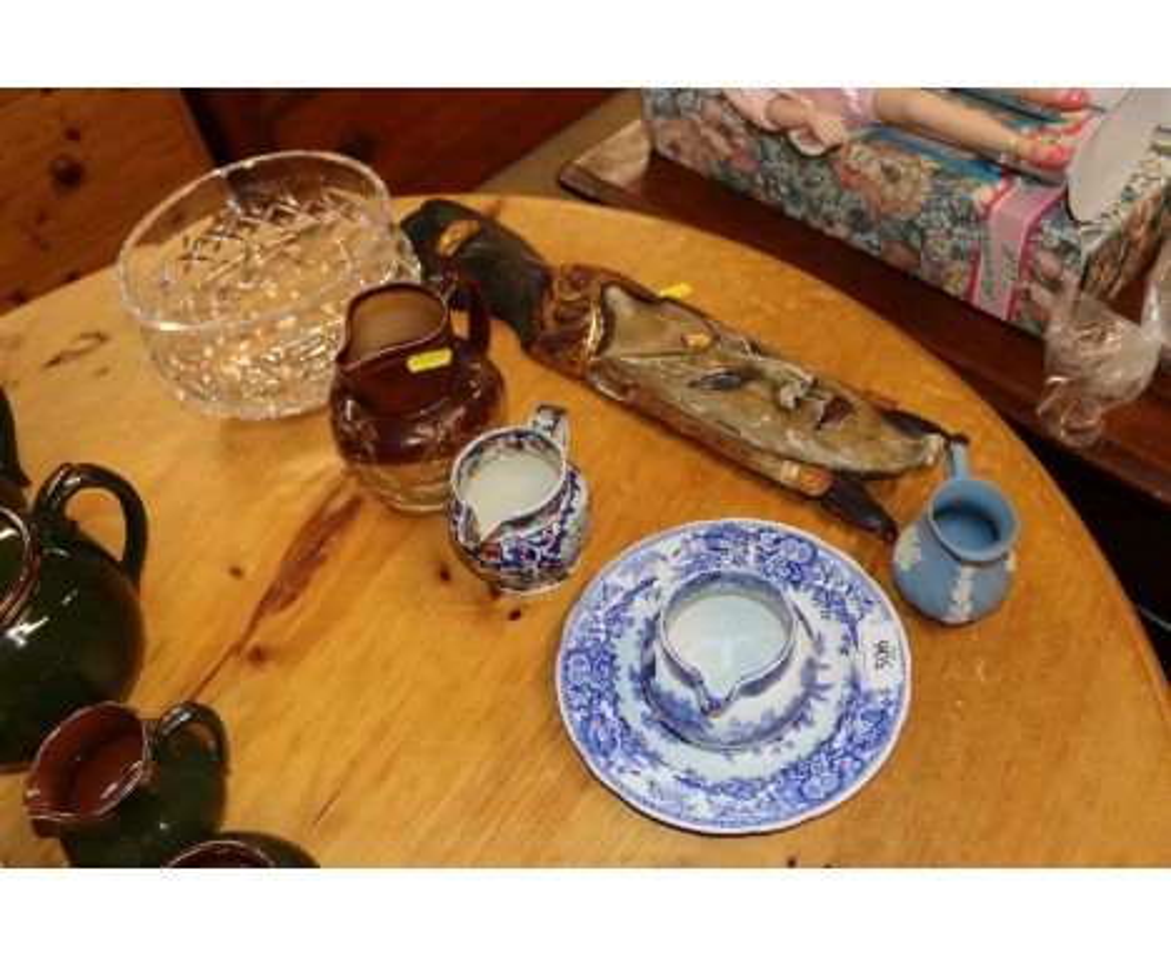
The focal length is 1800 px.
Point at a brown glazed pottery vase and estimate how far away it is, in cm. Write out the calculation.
Location: (414, 389)
Endpoints: (396, 506), (436, 274)
Apparent size = √((436 − 396)² + (506 − 274)²) = 235 px
Physical size ≈ 14.3 cm
Distance from the camera = focal length × physical size / apparent size = 1800 × 14.3 / 235 = 109.5 cm
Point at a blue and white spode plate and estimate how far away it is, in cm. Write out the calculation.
Location: (749, 774)
Endpoints: (559, 681), (909, 684)
Apparent size = √((909 − 559)² + (684 − 681)²) = 350 px
Physical size ≈ 20.0 cm
Distance from the camera = focal length × physical size / apparent size = 1800 × 20.0 / 350 = 102.9 cm
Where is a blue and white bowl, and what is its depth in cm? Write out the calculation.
Location: (729, 661)
Endpoints: (726, 749), (729, 569)
Apparent size = √((729 − 726)² + (749 − 569)²) = 180 px
Physical size ≈ 10.1 cm
Distance from the camera = focal length × physical size / apparent size = 1800 × 10.1 / 180 = 101.0 cm
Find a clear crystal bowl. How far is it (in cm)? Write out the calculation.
Location: (258, 279)
Endpoints: (158, 371), (374, 173)
Apparent size = √((374 − 158)² + (371 − 173)²) = 293 px
Physical size ≈ 20.7 cm
Distance from the camera = focal length × physical size / apparent size = 1800 × 20.7 / 293 = 127.2 cm
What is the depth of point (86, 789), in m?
0.965
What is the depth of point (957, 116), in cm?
131.8
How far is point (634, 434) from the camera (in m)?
1.181
